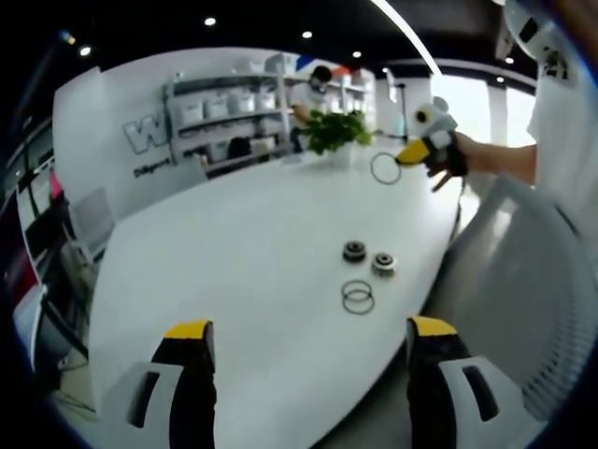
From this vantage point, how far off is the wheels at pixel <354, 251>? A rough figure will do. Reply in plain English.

The wheels at pixel <354, 251> lies at roughly 0.33 m from the camera.

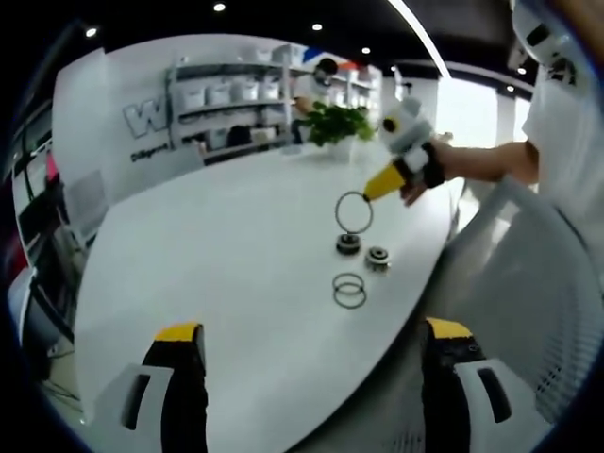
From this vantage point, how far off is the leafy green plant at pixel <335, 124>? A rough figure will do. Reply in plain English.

The leafy green plant at pixel <335, 124> lies at roughly 0.83 m from the camera.

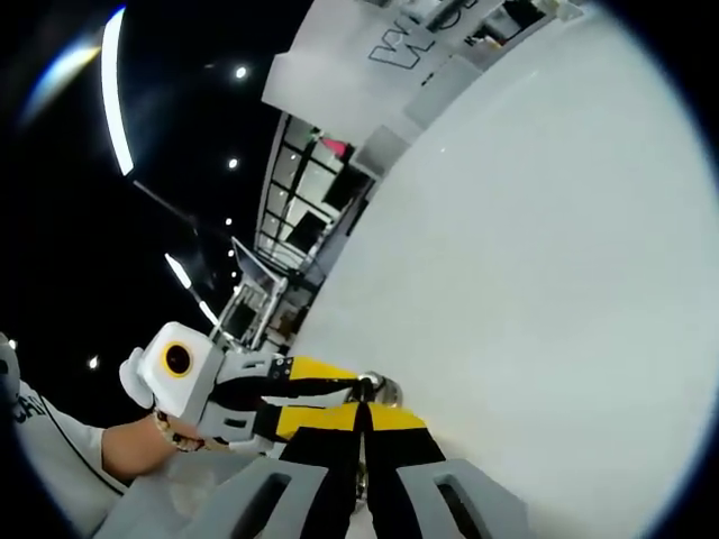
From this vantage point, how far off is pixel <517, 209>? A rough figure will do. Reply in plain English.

Pixel <517, 209> lies at roughly 0.13 m from the camera.

